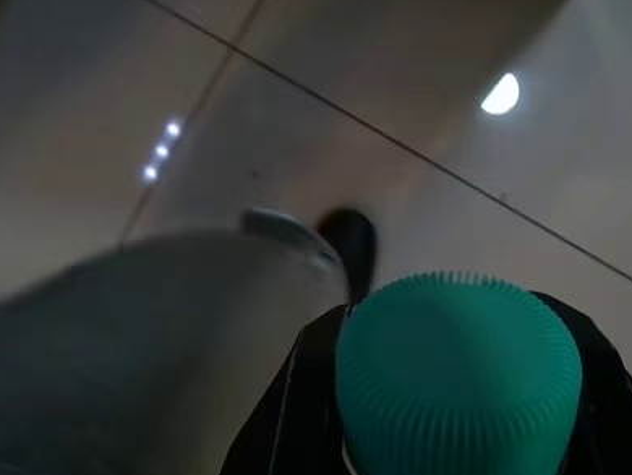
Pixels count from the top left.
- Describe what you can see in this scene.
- A round green object with ridged sides, like a cap, is held near the bottom of the view by dark gripper parts. To its left is a large, blurry greyish shape, and behind them is a shiny tiled surface with dark lines between the tiles. Bright spots of light reflect off the tiles.
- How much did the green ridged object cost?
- Can't tell from the photo.
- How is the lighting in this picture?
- Dim, with a few bright reflections.
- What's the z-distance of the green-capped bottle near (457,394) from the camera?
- approximately 7.0cm
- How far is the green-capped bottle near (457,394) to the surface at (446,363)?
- approximately 0.4cm
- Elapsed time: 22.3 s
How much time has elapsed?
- The elapsed time is 22.3 s.
